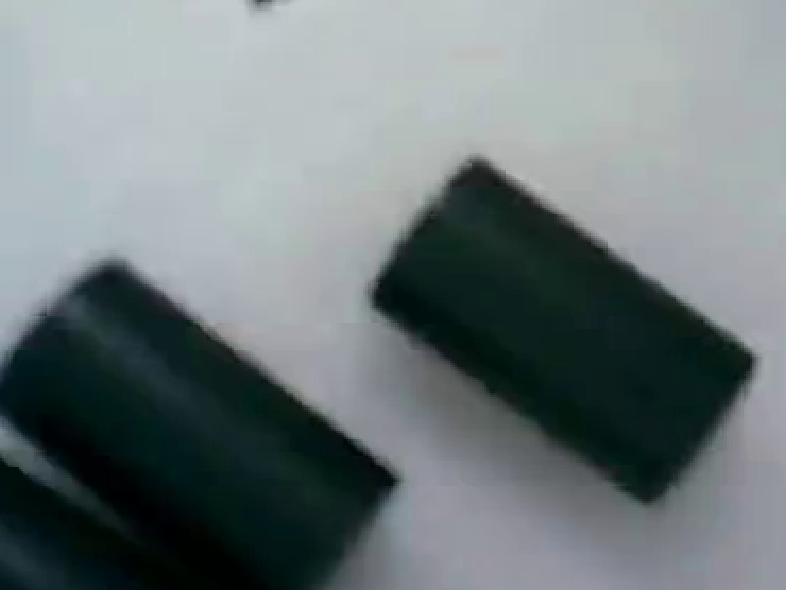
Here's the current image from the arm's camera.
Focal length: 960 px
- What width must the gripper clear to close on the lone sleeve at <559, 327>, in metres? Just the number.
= 0.038
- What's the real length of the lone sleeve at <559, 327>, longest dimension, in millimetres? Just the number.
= 71
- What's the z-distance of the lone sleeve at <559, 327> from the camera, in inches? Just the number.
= 7.4
